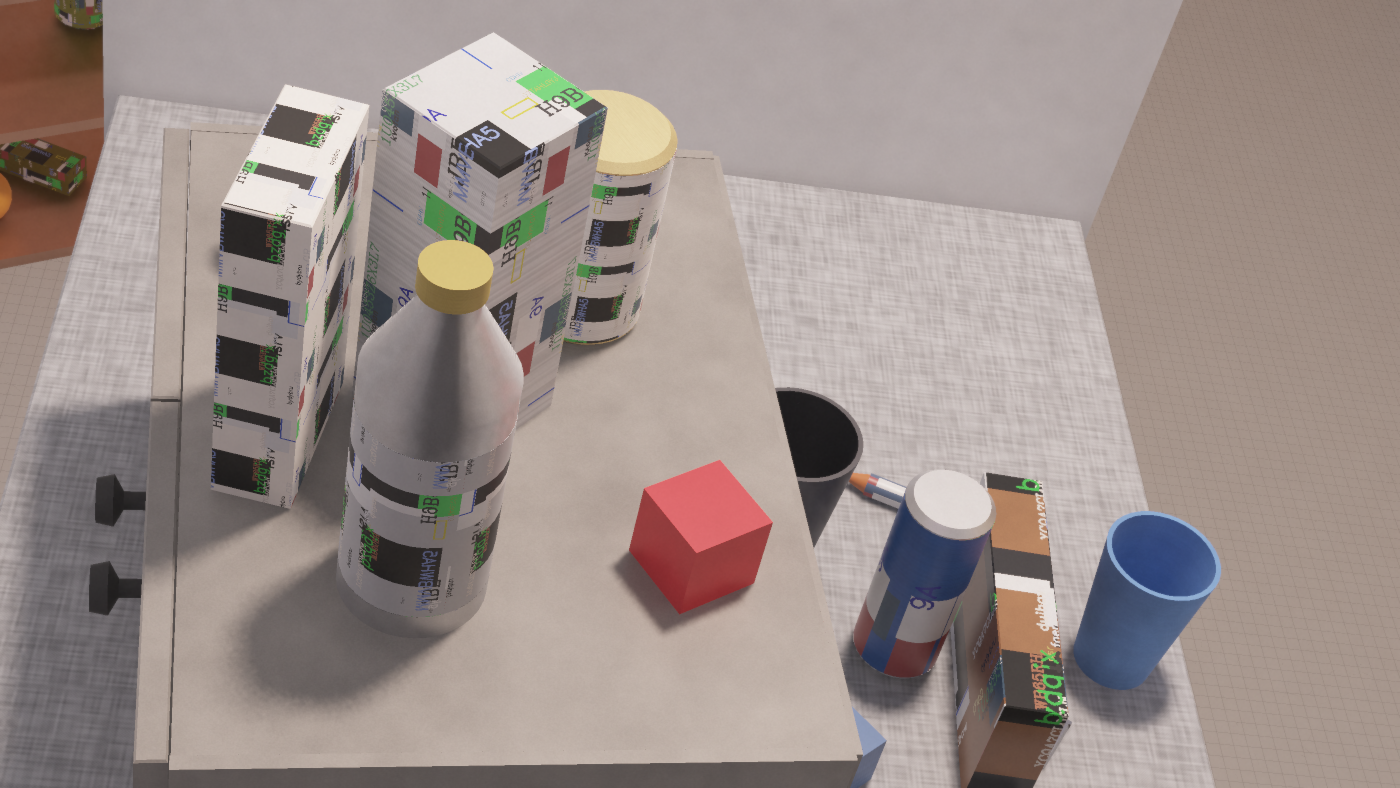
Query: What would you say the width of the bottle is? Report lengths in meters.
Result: 0.067 m.
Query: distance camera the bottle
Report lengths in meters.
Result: 0.865 m.
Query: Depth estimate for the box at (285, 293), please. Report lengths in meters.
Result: 0.897 m.
